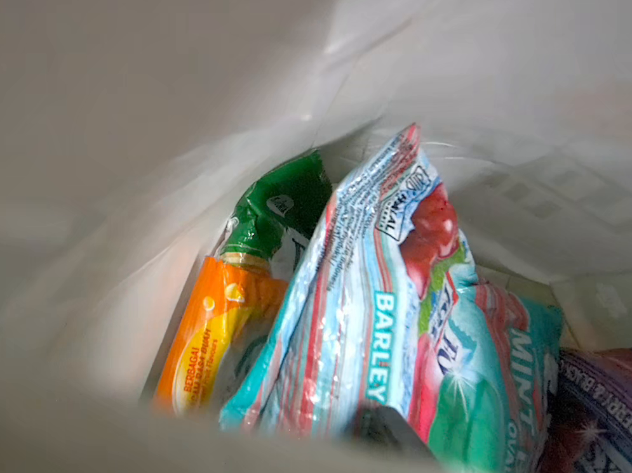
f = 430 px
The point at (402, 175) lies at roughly 12.3 centimetres from the camera.
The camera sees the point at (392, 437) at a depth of 8.9 centimetres.
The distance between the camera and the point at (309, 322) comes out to 10.6 centimetres.
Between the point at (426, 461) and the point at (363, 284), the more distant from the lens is the point at (363, 284).
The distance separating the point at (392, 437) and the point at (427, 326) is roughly 4.4 centimetres.
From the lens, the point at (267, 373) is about 10.5 centimetres away.
